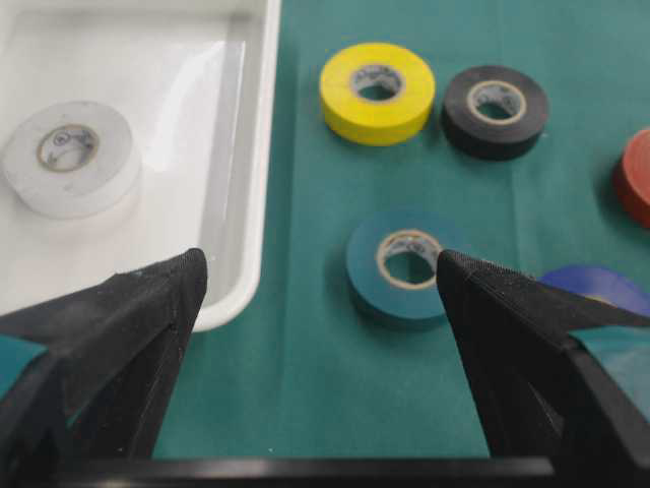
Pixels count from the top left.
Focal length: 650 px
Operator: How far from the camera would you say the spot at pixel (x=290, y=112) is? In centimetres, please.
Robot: Estimated at 43.0 centimetres.
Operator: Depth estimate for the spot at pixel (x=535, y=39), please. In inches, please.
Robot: Somewhere near 18.4 inches.
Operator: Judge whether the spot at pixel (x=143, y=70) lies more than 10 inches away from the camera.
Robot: yes
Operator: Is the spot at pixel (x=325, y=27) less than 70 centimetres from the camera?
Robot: yes
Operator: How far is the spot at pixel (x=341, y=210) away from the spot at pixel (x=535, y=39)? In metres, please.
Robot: Approximately 0.207 metres.
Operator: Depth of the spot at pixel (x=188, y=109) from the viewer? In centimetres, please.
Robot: Somewhere near 42.9 centimetres.
